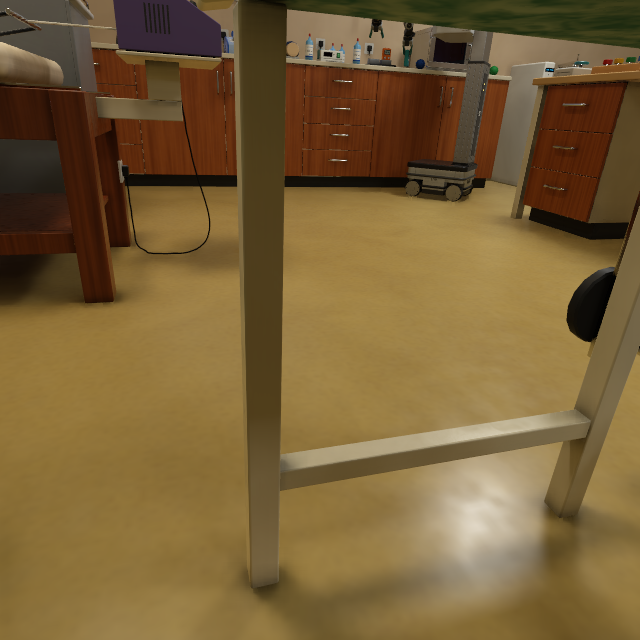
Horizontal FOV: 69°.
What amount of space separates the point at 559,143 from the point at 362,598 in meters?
2.651

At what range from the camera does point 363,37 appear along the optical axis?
3811 millimetres

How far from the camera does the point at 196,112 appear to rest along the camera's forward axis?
3.208 metres

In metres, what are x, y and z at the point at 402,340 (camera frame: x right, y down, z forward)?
(0.222, 0.055, 1.247)

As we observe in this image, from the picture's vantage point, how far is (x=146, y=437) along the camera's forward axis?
836 millimetres

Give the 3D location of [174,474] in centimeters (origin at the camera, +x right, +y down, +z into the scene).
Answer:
(-23.7, 25.2, 75.6)

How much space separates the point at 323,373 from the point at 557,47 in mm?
4716

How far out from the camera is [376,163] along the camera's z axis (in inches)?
145.93

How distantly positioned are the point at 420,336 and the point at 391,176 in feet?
9.205

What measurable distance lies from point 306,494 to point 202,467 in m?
0.182

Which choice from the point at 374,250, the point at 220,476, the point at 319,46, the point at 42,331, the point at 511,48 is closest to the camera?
the point at 220,476

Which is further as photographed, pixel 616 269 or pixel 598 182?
pixel 598 182

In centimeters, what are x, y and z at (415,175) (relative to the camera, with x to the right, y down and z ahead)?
(70.3, -106.4, 341.7)

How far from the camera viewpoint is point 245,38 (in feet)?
1.111

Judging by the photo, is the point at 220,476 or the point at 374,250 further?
the point at 374,250

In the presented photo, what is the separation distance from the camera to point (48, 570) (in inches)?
23.30

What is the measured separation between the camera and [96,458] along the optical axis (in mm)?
781

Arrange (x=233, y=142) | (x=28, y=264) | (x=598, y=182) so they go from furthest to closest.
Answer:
1. (x=233, y=142)
2. (x=598, y=182)
3. (x=28, y=264)

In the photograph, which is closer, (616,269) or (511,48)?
(616,269)

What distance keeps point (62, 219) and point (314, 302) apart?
2.687 feet

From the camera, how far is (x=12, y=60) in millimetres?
1147

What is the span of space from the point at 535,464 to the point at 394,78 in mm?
3374

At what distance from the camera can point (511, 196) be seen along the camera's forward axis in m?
3.748
